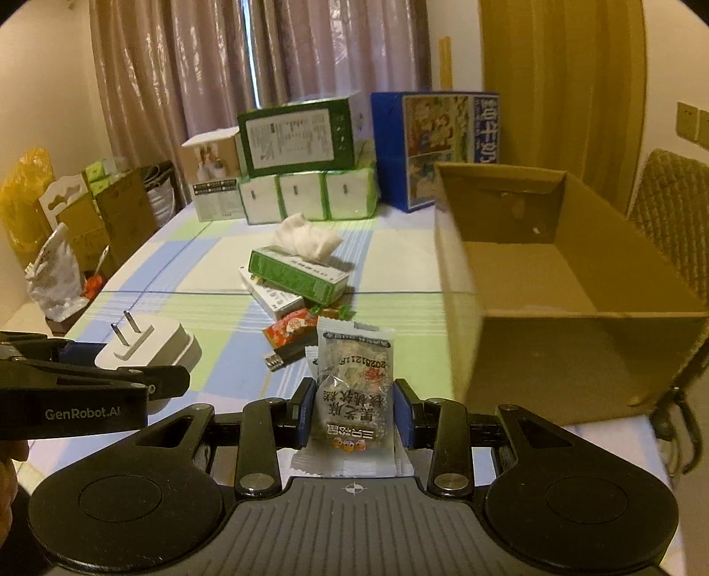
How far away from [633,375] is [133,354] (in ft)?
1.17

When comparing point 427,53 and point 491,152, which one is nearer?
point 491,152

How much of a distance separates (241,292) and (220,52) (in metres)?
1.45

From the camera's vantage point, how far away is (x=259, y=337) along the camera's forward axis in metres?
0.38

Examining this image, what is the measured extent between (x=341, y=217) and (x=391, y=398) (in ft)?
1.65

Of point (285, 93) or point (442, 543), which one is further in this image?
point (285, 93)

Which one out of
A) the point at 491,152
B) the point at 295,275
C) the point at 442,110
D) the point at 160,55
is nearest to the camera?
the point at 295,275

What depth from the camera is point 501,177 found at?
419mm

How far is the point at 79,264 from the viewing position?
1.02 metres

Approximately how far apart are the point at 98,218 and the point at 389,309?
120.4cm

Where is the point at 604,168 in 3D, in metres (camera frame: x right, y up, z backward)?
(0.680, 0.375, -0.652)

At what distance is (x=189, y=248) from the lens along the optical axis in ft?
1.90

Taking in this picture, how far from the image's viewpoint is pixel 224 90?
126.9 centimetres

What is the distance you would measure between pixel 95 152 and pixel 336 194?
190.3 cm

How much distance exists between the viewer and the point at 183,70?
118.0 centimetres

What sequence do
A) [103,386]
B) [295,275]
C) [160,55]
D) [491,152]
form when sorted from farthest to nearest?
[160,55] → [491,152] → [295,275] → [103,386]

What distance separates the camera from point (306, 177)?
54.8cm

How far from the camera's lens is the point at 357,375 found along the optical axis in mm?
138

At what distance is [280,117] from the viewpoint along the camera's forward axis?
487 mm

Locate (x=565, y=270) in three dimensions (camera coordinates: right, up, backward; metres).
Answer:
(0.313, 0.054, -0.417)

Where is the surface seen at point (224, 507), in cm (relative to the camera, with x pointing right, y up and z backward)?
(-2.3, -3.7, -4.9)

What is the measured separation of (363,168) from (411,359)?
362mm

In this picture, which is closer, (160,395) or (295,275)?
(160,395)
